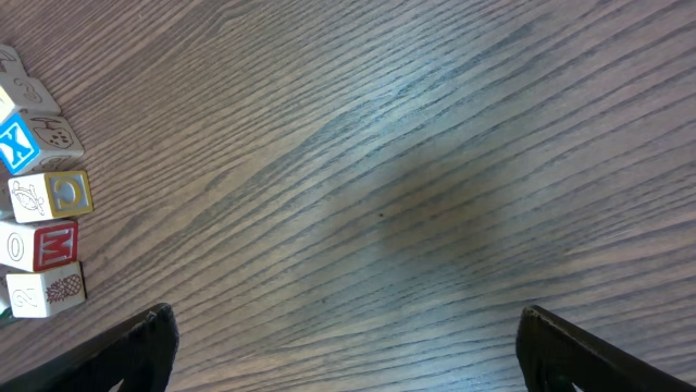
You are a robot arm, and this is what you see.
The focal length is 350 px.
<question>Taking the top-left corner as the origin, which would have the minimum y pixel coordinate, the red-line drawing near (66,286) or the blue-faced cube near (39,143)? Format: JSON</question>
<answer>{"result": "the blue-faced cube"}</answer>
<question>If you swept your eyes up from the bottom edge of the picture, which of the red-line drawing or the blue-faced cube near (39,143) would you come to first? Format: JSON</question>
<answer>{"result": "the red-line drawing"}</answer>
